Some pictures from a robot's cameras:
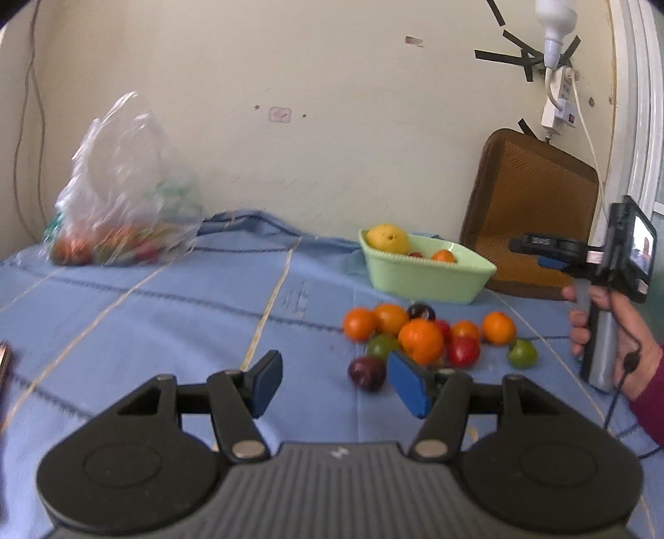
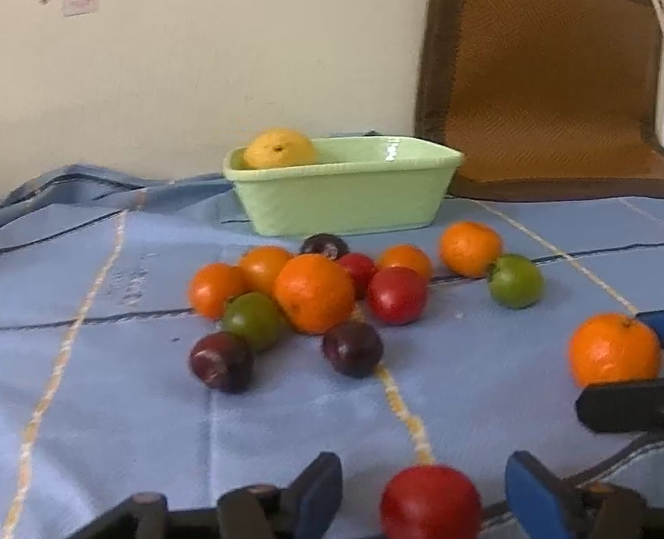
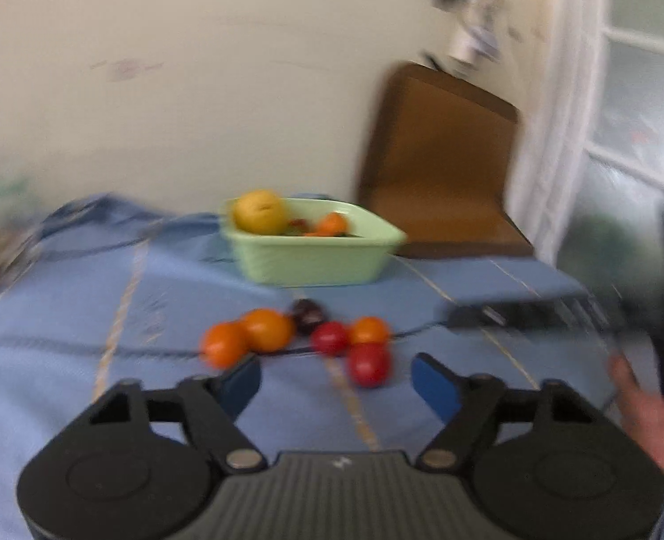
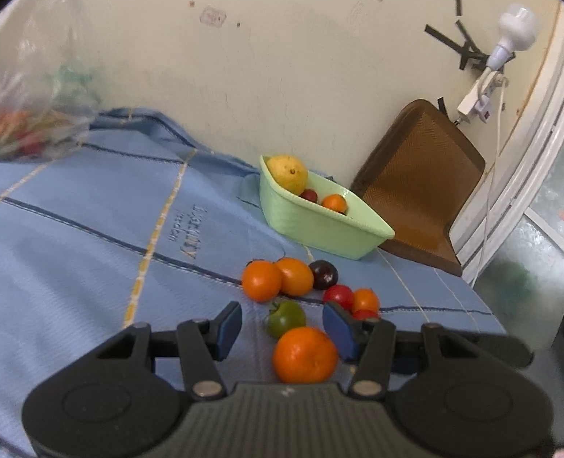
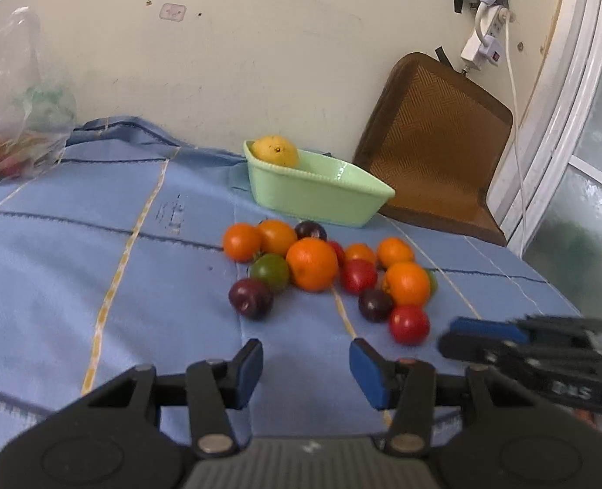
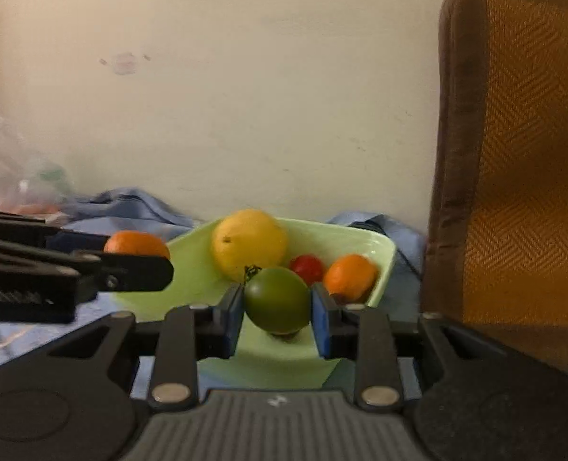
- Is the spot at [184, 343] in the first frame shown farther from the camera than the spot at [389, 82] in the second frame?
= no
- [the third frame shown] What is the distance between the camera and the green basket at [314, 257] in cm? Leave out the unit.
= 29.0
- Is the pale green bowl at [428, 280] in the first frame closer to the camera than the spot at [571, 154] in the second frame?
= yes
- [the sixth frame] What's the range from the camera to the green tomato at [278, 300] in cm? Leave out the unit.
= 13.3
